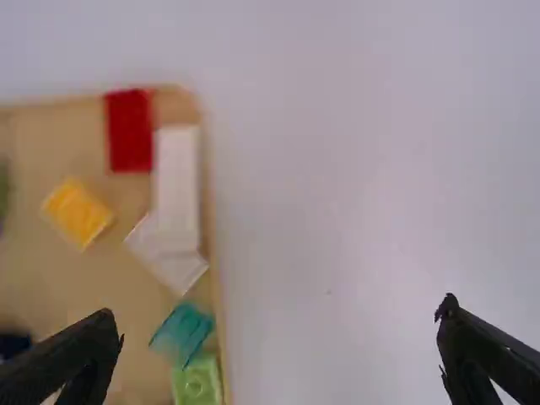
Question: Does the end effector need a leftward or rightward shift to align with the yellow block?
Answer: Left

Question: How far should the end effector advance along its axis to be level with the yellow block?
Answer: 15.5 centimetres

